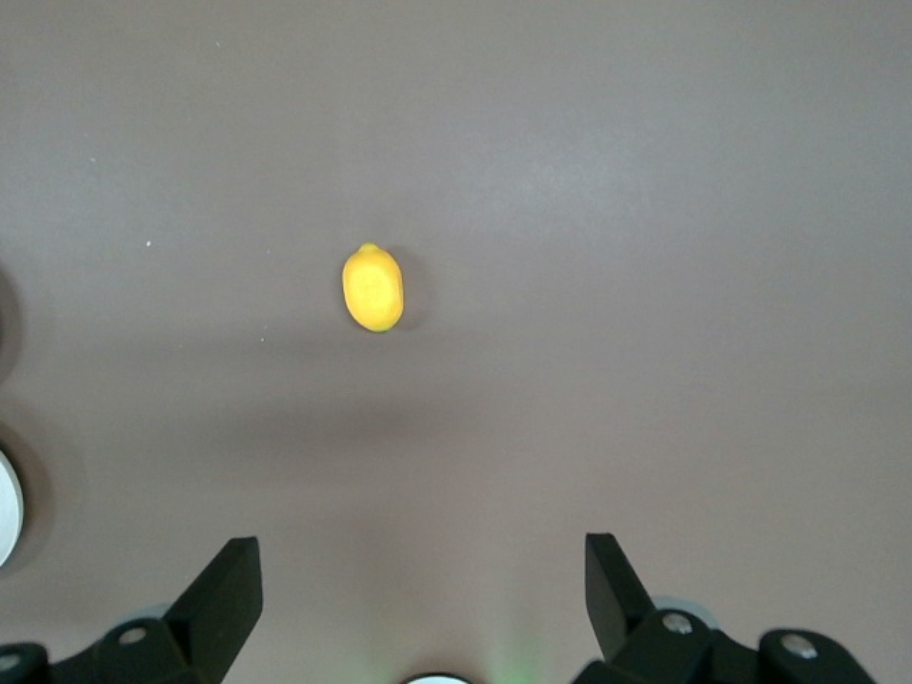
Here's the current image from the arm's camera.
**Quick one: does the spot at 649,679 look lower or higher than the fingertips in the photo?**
In the photo, the spot at 649,679 appears lower than the fingertips.

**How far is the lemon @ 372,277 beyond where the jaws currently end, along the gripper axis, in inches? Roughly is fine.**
The lemon @ 372,277 is 15 in ahead.

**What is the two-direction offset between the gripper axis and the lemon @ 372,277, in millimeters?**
Move 71 mm to the left and 81 mm up.

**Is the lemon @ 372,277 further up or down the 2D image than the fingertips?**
In the 2D image, the lemon @ 372,277 appears further up.

